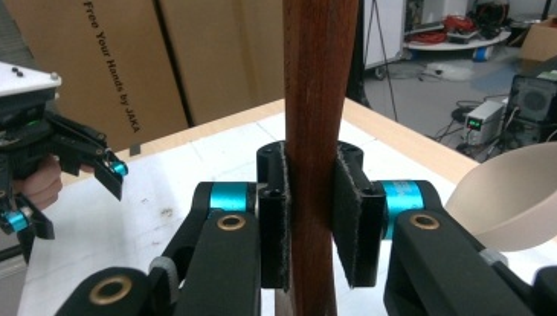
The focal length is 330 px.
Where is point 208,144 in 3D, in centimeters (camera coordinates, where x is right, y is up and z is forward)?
(-12.6, 2.5, 59.4)

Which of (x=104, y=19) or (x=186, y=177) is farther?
(x=104, y=19)

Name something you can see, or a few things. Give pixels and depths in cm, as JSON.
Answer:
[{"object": "pale wooden spoon", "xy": [522, 196], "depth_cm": 19.7}, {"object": "dark wooden spoon", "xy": [319, 66], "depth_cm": 7.6}]

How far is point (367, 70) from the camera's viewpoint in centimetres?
256.4

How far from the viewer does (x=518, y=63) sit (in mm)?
2407

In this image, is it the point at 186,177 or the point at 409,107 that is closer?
the point at 186,177

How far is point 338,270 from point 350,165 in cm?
27.3

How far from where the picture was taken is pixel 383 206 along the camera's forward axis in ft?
0.247

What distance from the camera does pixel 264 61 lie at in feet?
6.577

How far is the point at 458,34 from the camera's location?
2.584 metres

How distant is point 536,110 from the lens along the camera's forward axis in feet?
4.512

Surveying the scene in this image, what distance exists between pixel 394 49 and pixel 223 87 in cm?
136.5

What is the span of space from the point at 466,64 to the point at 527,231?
110.81 inches

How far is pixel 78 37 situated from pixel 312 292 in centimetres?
188.6

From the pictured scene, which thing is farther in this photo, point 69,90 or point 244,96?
point 244,96

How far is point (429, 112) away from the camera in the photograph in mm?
2009

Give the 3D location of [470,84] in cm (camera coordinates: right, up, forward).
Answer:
(129.8, 49.5, 224.3)

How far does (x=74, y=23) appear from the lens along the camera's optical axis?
155.3 cm
